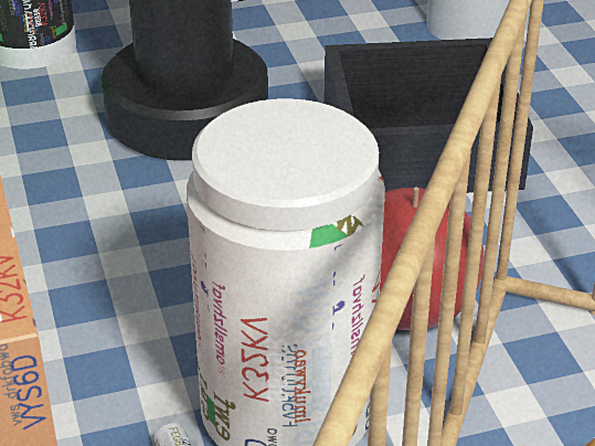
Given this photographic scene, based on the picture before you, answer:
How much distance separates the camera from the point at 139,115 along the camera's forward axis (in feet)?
2.448

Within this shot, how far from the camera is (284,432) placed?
55.3 centimetres

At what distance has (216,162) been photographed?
0.502 metres

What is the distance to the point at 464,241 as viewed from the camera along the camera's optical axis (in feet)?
2.018

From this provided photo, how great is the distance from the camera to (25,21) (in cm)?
82.3

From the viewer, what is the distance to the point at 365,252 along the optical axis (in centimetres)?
51.2

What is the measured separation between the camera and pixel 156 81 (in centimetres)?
75.4

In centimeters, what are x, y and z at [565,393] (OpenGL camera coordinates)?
(12.9, -8.2, -61.3)

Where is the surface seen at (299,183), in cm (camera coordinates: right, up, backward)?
(0.1, 1.5, -49.1)

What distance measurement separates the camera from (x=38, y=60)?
2.760 ft

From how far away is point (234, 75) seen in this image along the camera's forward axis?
2.533 feet
